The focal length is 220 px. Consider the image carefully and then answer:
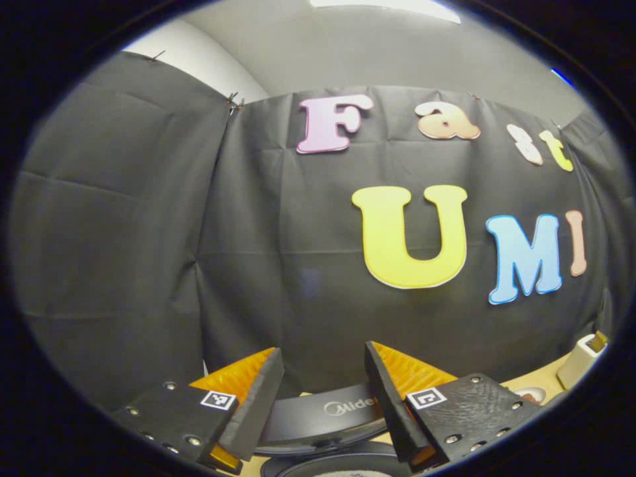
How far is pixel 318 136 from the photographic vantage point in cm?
68.5

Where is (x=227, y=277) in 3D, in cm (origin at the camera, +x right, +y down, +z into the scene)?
(-28.3, 13.7, 60.8)

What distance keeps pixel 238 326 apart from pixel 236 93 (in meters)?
1.31

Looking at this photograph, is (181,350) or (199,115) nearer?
(181,350)

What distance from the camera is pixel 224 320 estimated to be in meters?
0.59

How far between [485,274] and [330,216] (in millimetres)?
512

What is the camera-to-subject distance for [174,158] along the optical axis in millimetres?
573

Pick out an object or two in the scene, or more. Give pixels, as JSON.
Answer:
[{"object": "lid", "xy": [329, 414]}, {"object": "holder", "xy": [581, 361]}]

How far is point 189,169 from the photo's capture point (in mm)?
634

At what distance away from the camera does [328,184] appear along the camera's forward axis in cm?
62.7

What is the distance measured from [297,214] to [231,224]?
0.726ft

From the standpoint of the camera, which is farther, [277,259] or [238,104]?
[238,104]

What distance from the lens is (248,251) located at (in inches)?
24.14

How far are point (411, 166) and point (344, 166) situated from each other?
21.6cm

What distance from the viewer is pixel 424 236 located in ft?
1.75

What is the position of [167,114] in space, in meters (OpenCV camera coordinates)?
(-0.572, -0.531, 0.513)

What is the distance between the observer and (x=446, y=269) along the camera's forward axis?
19.06 inches

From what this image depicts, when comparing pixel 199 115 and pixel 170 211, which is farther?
pixel 199 115
